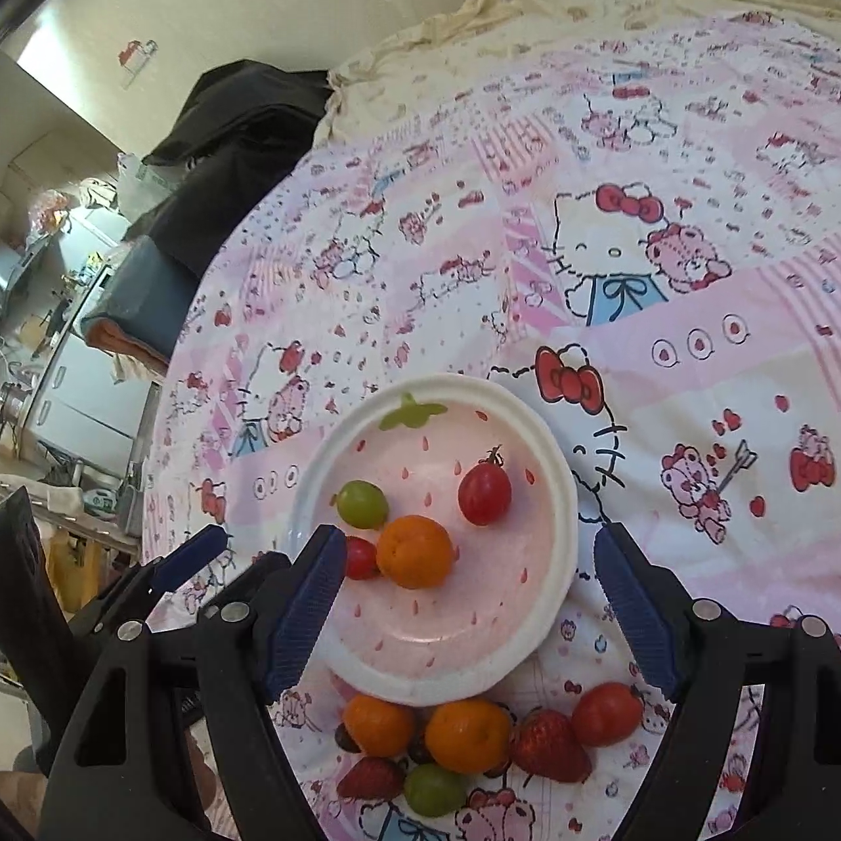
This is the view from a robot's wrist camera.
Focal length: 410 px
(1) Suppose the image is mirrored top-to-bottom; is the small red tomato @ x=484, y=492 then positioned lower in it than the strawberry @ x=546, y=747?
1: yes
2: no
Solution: 1
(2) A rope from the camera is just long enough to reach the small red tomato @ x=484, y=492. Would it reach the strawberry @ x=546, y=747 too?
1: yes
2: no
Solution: 1
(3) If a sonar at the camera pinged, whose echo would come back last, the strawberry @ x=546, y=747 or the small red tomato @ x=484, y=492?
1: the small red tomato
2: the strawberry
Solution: 1
